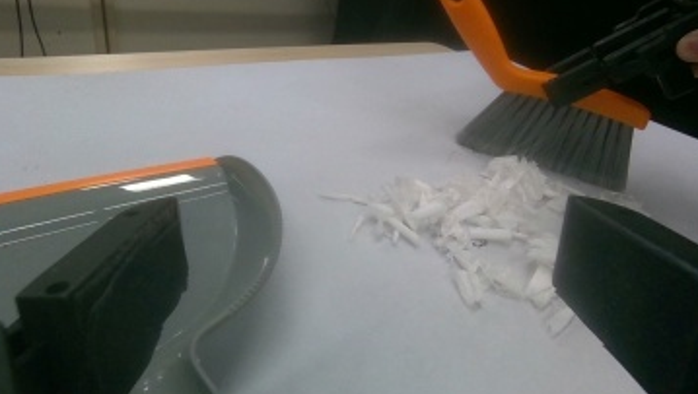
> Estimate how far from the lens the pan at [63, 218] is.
8.1 inches
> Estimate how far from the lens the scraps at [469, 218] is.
11.3 inches
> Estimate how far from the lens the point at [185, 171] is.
10.1 inches
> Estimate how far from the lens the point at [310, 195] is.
10.8 inches
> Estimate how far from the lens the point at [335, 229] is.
9.9 inches
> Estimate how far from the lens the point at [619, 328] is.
3.0 inches
